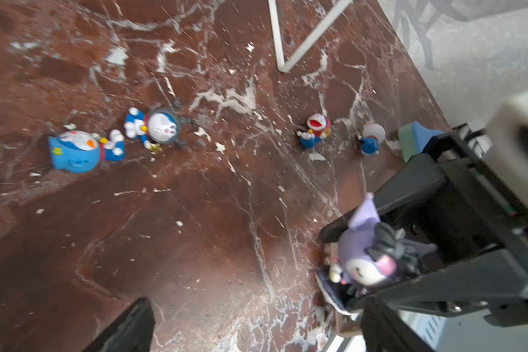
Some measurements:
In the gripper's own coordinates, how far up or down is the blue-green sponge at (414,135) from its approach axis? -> 0.044 m down
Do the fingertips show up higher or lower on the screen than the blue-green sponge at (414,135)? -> lower
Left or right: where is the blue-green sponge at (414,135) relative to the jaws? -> right
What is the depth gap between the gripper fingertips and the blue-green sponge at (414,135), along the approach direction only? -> 0.318 m
